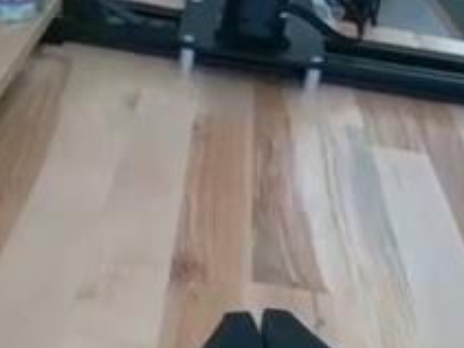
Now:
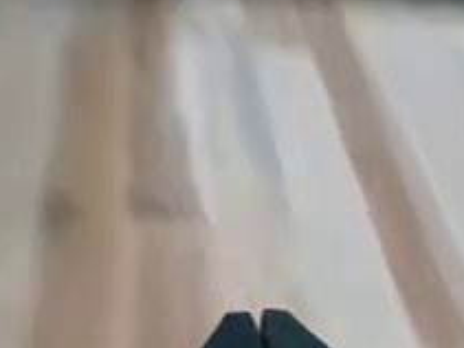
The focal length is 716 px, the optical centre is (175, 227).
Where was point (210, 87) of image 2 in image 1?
[330, 176]
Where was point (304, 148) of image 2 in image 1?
[423, 240]
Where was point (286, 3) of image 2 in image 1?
[403, 111]
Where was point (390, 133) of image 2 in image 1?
out of view
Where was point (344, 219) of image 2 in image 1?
out of view
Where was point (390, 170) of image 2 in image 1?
out of view
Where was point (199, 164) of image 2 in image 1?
[320, 242]
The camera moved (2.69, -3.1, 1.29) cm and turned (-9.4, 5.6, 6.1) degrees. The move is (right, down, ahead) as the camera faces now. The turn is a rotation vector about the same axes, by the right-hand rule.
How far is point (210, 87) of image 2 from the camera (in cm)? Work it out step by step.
In image 1: (330, 176)
Lens distortion: small
Corrected for the turn = (330, 176) rotated by (9.4, -5.6, -6.1) degrees = (249, 45)
Shift in y = 45 − 87 = -42 px
Pixels from centre = 45 − 227 = -182 px
Depth = (focal length × move down − pixels from centre × move ahead) ÷ shift = (716 × (-3.1) − (-182) × 1.29) ÷ (-42) = (-2219.6 − (-234.78)) ÷ (-42) = -1984.82 ÷ (-42) = 47.3 cm
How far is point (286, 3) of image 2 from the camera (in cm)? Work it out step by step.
In image 1: (403, 111)
Lens distortion: small
Corrected for the turn = (403, 111) rotated by (9.4, -5.6, -6.1) degrees = (316, -30)
Shift in y = -30 − 3 = -33 px
Pixels from centre = -30 − 227 = -257 px
Depth = (focal length × move down − pixels from centre × move ahead) ÷ shift = (716 × (-3.1) − (-257) × 1.29) ÷ (-33) = (-2219.6 − (-331.53)) ÷ (-33) = -1888.07 ÷ (-33) = 57.2 cm
